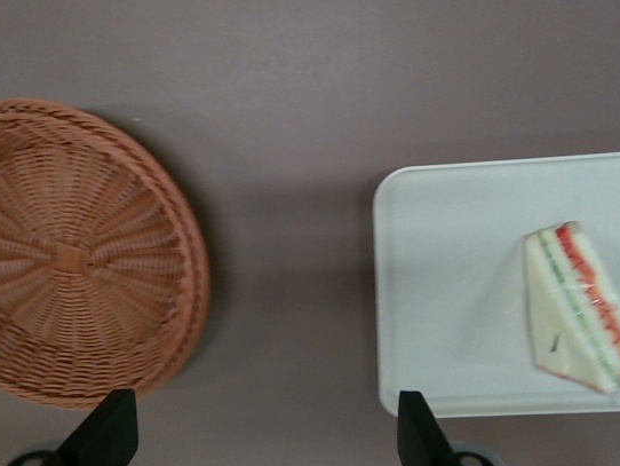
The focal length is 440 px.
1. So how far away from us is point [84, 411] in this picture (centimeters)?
around 49.6 centimeters
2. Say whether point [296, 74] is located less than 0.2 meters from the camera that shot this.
no
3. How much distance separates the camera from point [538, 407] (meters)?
around 0.462 meters
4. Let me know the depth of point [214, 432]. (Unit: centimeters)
around 49.2 centimeters
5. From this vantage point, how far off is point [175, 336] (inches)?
around 16.4 inches
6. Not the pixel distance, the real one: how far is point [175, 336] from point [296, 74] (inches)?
around 10.4 inches
